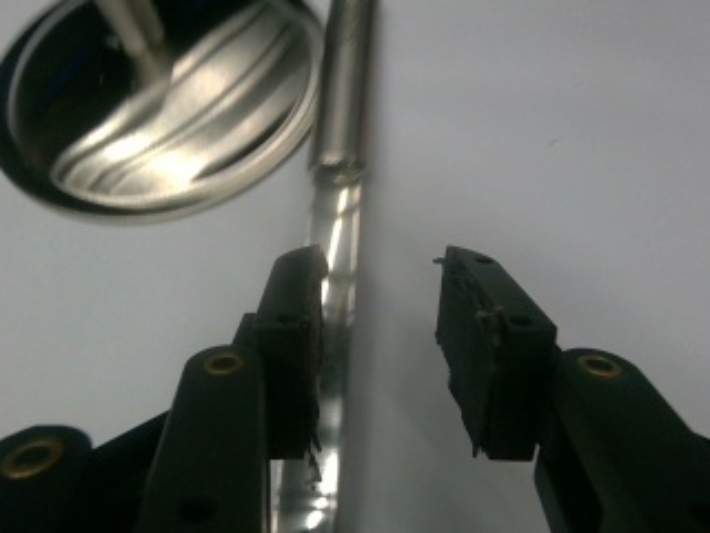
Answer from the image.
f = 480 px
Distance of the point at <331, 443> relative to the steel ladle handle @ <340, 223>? 7.3 centimetres
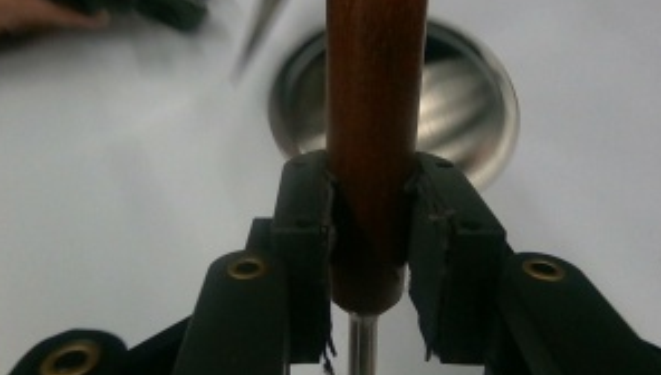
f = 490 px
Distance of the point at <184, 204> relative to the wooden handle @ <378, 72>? 20.4 centimetres
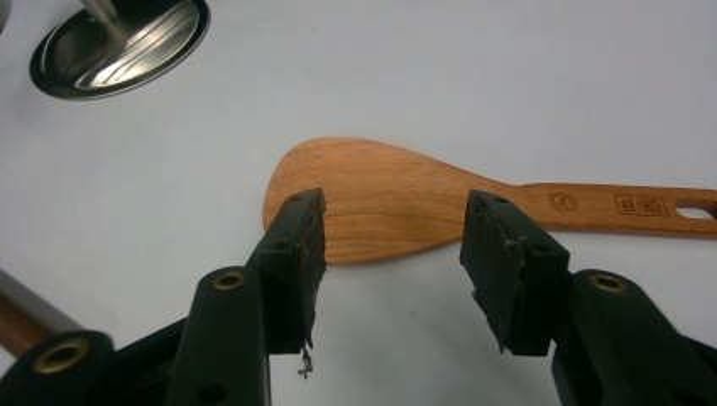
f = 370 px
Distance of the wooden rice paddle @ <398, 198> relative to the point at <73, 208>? 19.1 centimetres
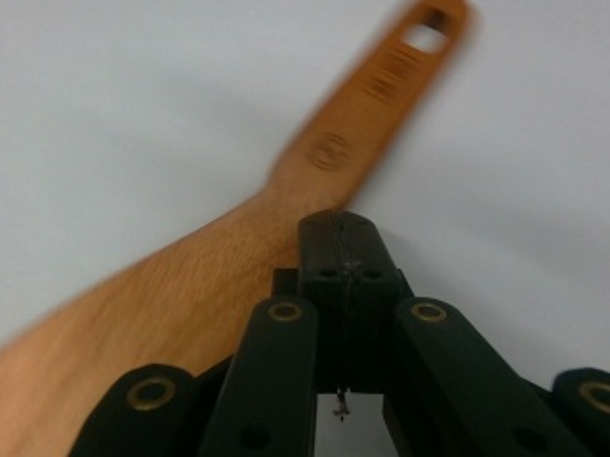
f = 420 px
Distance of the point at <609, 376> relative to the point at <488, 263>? 6.0 centimetres
